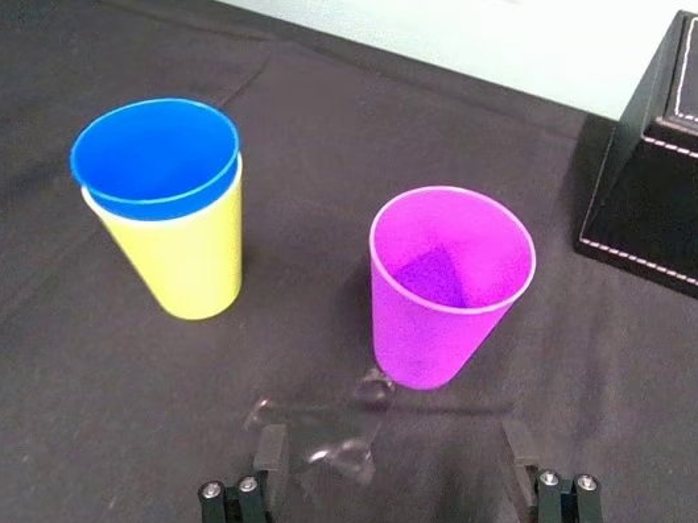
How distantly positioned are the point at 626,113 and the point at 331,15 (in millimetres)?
513

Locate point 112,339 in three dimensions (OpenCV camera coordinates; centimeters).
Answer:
(-11.6, 3.8, 25.7)

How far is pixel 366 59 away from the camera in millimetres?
425

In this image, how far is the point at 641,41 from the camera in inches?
22.64

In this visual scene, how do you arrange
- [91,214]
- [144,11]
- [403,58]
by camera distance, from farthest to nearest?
1. [144,11]
2. [403,58]
3. [91,214]

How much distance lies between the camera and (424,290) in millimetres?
261

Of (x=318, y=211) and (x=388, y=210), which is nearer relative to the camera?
(x=388, y=210)

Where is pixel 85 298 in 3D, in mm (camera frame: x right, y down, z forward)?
(-137, 19, 271)

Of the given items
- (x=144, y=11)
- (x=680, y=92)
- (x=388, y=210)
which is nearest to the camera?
(x=388, y=210)

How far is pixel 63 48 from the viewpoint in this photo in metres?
0.419

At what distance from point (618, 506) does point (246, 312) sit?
19.4cm

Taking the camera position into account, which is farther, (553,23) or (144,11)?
(553,23)

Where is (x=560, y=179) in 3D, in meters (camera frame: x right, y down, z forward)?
(0.142, -0.055, 0.346)

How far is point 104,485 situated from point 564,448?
0.200 metres

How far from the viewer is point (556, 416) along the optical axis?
0.241m

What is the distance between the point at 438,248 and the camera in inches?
9.43

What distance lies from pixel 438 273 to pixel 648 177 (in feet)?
0.375

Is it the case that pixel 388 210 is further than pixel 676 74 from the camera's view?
No

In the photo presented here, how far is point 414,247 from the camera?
238 millimetres

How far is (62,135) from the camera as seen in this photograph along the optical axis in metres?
0.352

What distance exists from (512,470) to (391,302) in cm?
7.0

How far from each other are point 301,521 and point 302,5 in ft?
2.343

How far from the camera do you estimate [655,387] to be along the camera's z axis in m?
0.253
